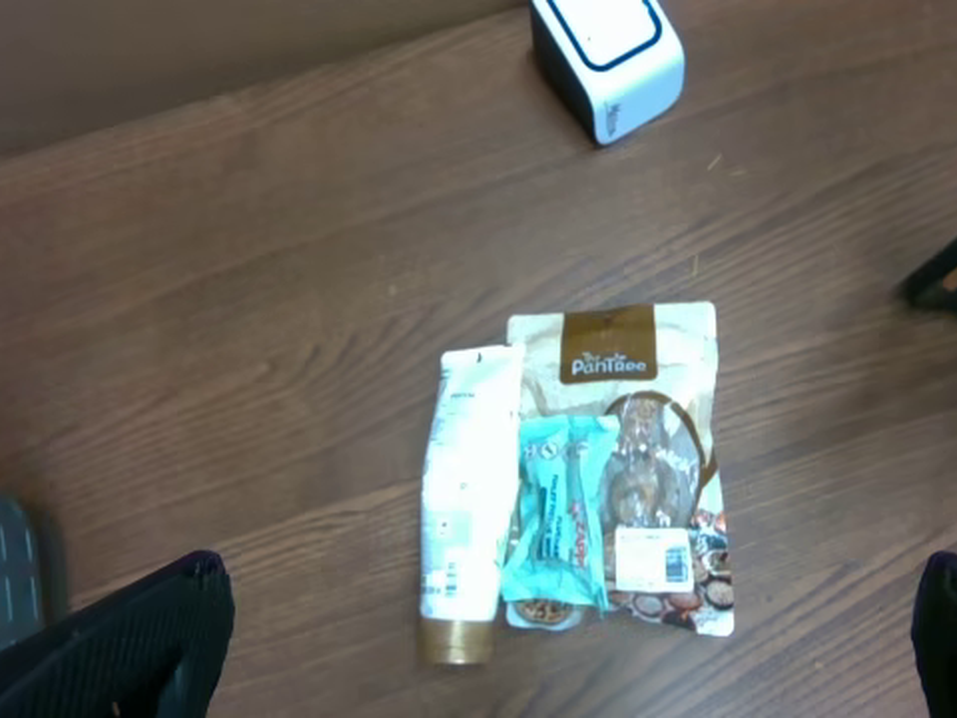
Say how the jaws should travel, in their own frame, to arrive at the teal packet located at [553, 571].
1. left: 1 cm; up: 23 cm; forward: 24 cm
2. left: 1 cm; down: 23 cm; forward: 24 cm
2.
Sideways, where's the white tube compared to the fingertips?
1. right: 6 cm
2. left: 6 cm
2.
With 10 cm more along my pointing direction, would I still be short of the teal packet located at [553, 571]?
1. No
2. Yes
2.
